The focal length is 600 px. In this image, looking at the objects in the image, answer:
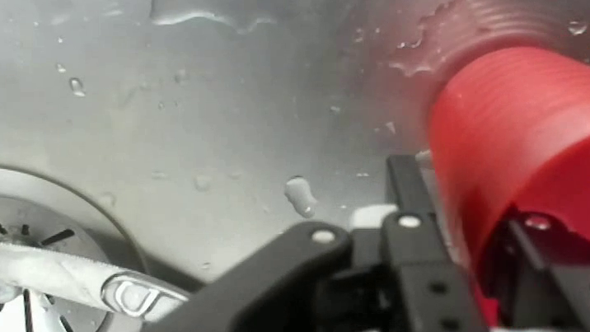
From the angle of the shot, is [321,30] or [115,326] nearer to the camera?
[321,30]

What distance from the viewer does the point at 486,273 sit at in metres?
0.144

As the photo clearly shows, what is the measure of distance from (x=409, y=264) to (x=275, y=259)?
25mm

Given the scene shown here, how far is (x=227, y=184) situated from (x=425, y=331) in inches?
5.62

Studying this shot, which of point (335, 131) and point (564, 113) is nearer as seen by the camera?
point (564, 113)

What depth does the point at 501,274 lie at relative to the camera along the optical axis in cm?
14.1

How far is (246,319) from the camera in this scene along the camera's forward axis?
98 mm

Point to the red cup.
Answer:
(583,147)

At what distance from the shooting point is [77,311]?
251 mm

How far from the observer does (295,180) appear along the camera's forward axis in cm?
22.2

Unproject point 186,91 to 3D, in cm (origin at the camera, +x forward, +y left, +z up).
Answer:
(20.4, 3.6, 2.5)

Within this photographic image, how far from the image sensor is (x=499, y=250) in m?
0.140

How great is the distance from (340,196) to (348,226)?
0.014 metres

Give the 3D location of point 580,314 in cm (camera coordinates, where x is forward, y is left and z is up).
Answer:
(9.2, -4.4, -2.3)

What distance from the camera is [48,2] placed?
0.188 meters

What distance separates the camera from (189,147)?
214 millimetres

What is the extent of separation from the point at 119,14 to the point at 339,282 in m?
0.118

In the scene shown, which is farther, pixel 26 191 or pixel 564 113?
pixel 26 191
